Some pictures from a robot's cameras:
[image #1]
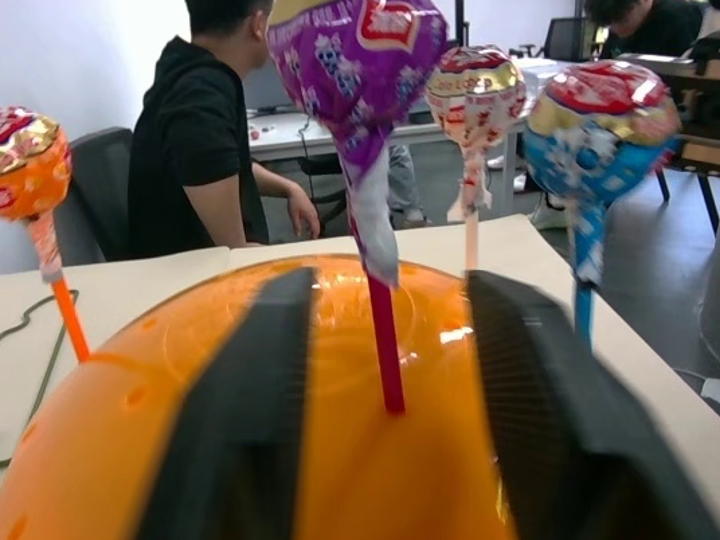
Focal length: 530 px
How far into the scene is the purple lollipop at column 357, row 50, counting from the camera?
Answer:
9.4 centimetres
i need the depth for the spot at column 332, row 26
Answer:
9.5 centimetres
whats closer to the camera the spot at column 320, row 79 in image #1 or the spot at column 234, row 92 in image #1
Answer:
the spot at column 320, row 79 in image #1
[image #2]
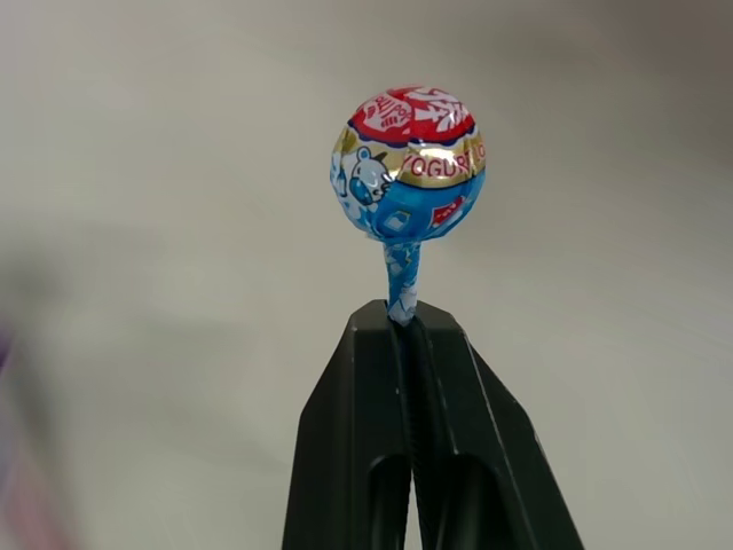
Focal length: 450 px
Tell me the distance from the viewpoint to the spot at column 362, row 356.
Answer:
7.1 centimetres
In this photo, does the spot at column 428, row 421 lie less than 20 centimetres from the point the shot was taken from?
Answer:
yes
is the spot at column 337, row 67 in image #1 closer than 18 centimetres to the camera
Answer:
yes
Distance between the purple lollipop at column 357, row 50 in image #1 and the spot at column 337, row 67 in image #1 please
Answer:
0.5 centimetres
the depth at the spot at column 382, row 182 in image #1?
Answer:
9.9 centimetres
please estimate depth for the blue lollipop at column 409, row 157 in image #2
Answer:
7.2 centimetres
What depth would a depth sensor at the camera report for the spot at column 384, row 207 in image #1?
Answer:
9.9 centimetres
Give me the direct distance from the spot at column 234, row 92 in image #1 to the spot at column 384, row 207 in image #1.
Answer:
109.0 centimetres
